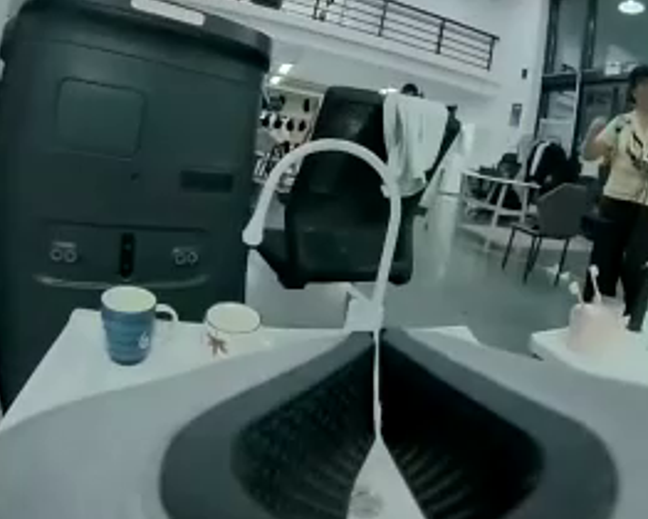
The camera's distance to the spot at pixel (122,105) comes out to 2.0 ft.
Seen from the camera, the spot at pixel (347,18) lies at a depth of 17.7 ft.
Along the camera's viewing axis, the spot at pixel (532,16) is 17.3 ft out.
